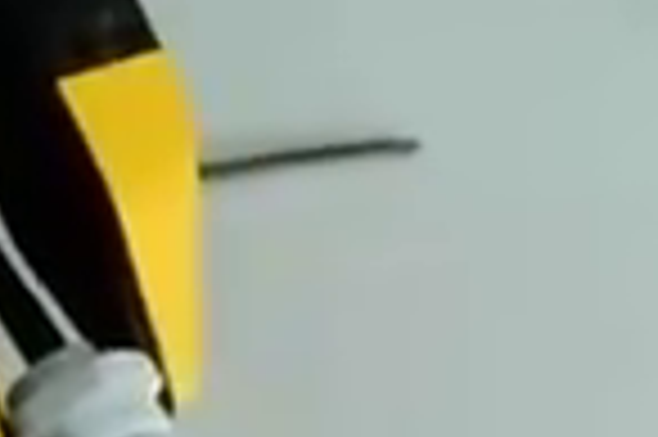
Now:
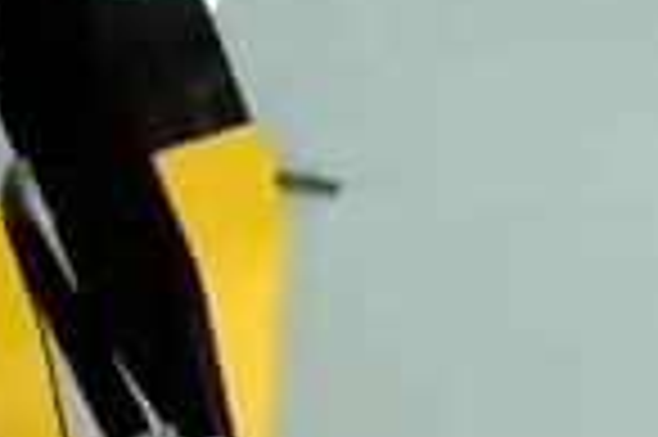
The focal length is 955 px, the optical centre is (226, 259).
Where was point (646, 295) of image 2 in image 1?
[587, 227]
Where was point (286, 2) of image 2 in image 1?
out of view
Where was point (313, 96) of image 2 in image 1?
[246, 59]
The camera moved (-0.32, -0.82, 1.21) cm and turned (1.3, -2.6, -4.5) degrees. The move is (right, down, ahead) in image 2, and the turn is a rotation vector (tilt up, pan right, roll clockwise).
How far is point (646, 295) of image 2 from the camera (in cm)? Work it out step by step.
In image 1: (587, 227)
Lens distortion: too large to triangulate
Estimated depth ≈ 43.6 cm
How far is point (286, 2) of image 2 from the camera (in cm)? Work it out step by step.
In image 1: out of view, so can't triangulate
Estimated depth ≈ 51.3 cm
